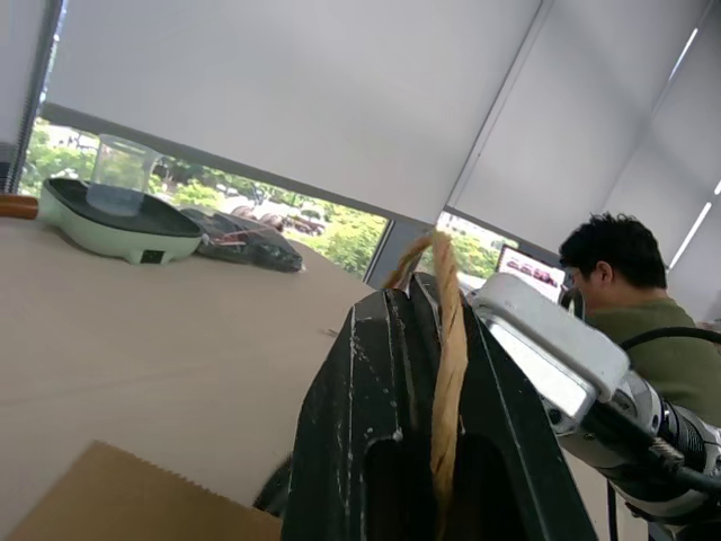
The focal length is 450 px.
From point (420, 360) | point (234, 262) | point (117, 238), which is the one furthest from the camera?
point (234, 262)

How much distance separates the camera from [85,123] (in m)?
0.723

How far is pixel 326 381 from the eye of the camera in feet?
0.212

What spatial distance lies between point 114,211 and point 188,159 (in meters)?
0.365

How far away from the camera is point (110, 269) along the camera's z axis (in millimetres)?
491

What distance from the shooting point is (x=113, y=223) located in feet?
1.727

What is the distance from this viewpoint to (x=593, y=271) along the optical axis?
102.3 centimetres

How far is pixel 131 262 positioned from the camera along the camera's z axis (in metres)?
0.529

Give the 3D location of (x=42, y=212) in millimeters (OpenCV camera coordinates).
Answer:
(-361, -65, 498)

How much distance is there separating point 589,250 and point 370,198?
2.071ft

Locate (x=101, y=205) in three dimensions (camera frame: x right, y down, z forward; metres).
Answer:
(-0.331, -0.082, 0.563)

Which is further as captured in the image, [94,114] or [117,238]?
[94,114]

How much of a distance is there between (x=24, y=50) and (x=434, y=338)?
2.648 feet

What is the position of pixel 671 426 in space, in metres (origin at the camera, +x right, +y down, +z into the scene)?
(0.175, 0.089, 0.248)

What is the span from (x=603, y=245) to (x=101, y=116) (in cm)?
105.2

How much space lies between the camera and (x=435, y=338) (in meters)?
0.069

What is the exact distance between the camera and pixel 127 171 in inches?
22.37

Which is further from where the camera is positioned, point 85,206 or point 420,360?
point 85,206

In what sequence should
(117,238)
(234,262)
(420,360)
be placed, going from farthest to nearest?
(234,262), (117,238), (420,360)

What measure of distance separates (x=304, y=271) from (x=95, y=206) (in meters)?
0.344

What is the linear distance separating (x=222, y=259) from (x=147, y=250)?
0.146 meters

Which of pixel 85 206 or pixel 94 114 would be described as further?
pixel 94 114

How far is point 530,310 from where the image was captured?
14.0cm
